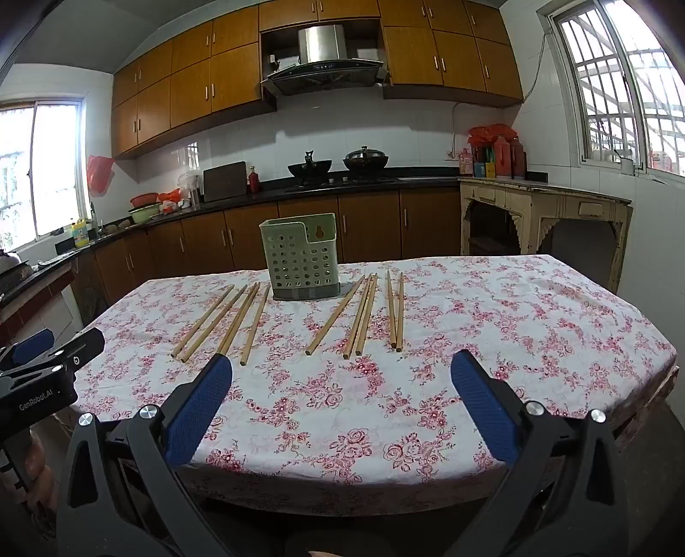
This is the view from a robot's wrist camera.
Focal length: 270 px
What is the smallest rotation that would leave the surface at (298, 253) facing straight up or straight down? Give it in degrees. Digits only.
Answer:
88
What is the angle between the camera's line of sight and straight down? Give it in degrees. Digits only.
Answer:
67
